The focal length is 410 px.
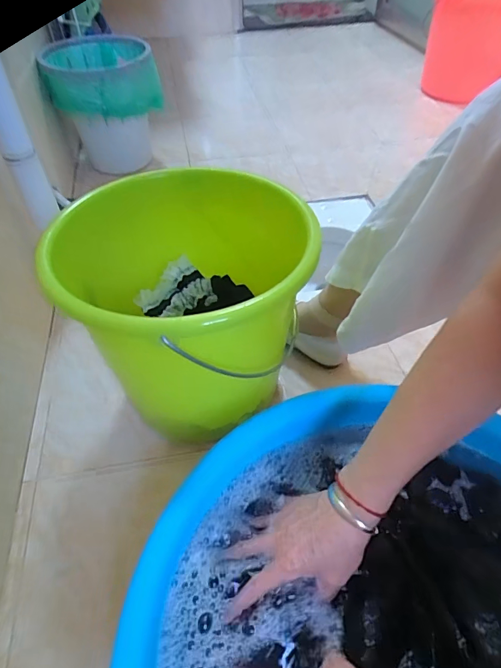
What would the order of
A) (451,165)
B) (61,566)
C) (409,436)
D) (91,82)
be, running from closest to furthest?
(409,436) → (451,165) → (61,566) → (91,82)

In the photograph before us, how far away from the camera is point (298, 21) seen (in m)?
1.999

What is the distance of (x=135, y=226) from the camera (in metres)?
0.579

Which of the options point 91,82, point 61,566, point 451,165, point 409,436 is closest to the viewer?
point 409,436

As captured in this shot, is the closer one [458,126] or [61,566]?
[458,126]

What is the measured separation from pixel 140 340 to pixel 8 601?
1.284 feet

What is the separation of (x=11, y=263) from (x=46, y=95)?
1.720 feet

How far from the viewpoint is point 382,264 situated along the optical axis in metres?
0.463

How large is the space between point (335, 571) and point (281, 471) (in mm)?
115

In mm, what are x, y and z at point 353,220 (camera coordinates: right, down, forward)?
(266, -294, 1051)

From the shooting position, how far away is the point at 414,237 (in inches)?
16.76

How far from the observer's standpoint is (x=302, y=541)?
37.3 centimetres

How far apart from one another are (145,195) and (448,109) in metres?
1.405

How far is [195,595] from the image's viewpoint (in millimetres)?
370

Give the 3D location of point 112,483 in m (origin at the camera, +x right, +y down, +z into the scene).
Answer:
(-0.199, 0.216, 0.586)

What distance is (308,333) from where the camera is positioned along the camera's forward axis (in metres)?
0.682

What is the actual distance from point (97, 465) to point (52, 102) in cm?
82.6

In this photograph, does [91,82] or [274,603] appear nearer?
[274,603]

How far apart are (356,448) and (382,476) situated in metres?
0.126

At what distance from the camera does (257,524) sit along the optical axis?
418mm

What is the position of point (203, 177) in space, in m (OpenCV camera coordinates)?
(-0.064, -0.214, 0.557)

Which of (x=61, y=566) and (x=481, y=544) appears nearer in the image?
(x=481, y=544)

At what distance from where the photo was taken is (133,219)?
1.858ft
